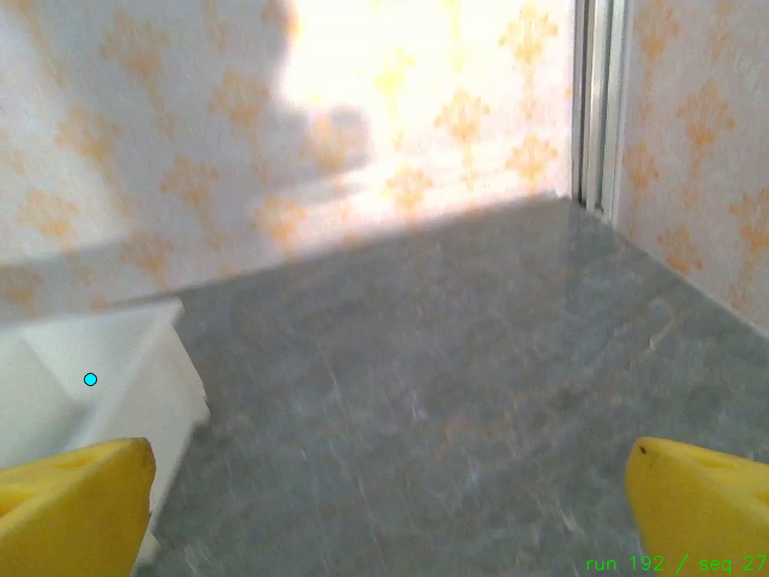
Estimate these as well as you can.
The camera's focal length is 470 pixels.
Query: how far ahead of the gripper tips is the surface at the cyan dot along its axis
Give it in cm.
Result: 19.3
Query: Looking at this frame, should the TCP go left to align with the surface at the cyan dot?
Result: Yes
